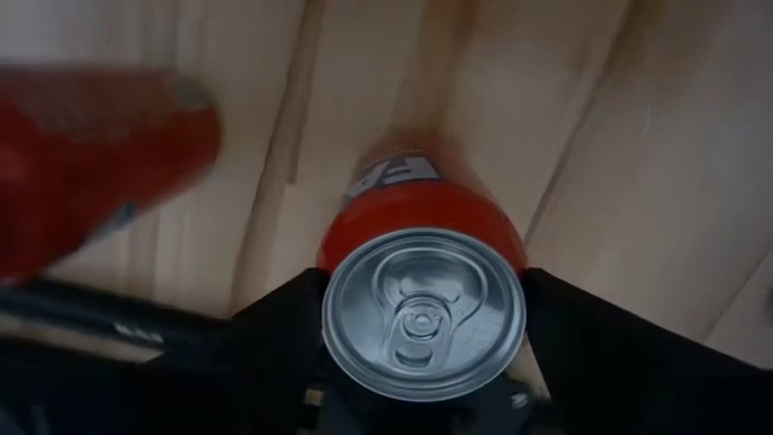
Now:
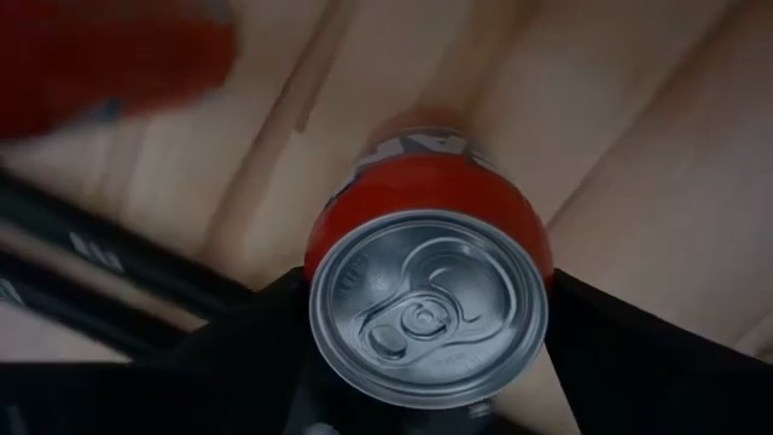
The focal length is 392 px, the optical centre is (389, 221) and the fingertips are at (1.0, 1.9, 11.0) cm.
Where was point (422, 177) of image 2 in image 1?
[393, 204]
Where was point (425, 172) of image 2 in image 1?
[396, 199]
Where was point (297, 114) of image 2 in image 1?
[287, 169]
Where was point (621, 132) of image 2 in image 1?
[581, 110]
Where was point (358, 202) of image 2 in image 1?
[343, 236]
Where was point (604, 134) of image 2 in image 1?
[563, 118]
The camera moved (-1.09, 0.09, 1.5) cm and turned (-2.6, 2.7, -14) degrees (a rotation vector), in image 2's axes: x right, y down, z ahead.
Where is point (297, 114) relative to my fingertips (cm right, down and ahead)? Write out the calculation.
Match in image 1: (287, 169)
Lens distortion: small
Without the rotation = (287, 169) rotated by (2.6, -2.7, 14) degrees = (284, 124)
Disparity in x = 284 - 297 = -13 px
Pixels from centre = 284 - 389 = -105 px
Depth = (focal length * move right - pixels from centre * move ahead) / disparity = (392 * (-1.09) - (-105) * 1.5) / (-13) = (-427.28 - (-157.5)) / (-13) = -269.78 / (-13) = 20.8 cm
Right of the camera = (x - centre x) * depth / focal length = (297 - 389) * 20.8 / 392 = -4.9 cm
Down from the camera = (y - centre y) * depth / focal length = (114 - 221) * 20.8 / 392 = -5.7 cm
Offset = (right, down, depth) - fingertips = (-4.9, -5.7, 20.8) - (1.0, 1.9, 11.0) = (-5.9, -7.6, 9.8) cm
Between the fingers? no
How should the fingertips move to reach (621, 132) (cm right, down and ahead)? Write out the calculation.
Match in image 1: (581, 110)
Lens distortion: small
Without the rotation = (581, 110) rotated by (2.6, -2.7, 14) degrees = (584, 141)
Disparity in x = 584 - 621 = -37 px
Pixels from centre = 584 - 389 = 195 px
Depth = (focal length * move right - pixels from centre * move ahead) / disparity = (392 * (-1.09) - 195 * 1.5) / (-37) = (-427.28 - 292.5) / (-37) = -719.78 / (-37) = 19.5 cm
Right of the camera = (x - centre x) * depth / focal length = (621 - 389) * 19.5 / 392 = 11.5 cm
Down from the camera = (y - centre y) * depth / focal length = (132 - 221) * 19.5 / 392 = -4.4 cm
Offset = (right, down, depth) - fingertips = (11.5, -4.4, 19.5) - (1.0, 1.9, 11.0) = (10.5, -6.3, 8.5) cm
Between the fingers? no
